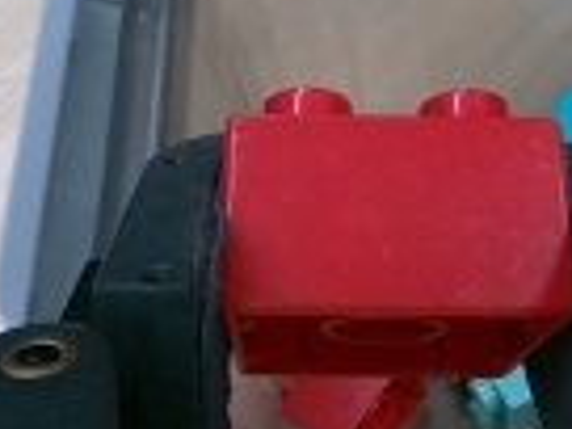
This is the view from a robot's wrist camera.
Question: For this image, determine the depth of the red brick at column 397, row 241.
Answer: approx. 9.2 centimetres

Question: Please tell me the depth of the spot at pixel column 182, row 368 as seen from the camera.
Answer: approx. 7.7 centimetres

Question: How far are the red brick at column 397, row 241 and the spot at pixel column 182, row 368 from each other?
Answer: approx. 2.7 centimetres

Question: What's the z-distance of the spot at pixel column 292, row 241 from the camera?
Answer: approx. 9.2 centimetres

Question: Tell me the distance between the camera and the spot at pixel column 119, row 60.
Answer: approx. 17.0 centimetres

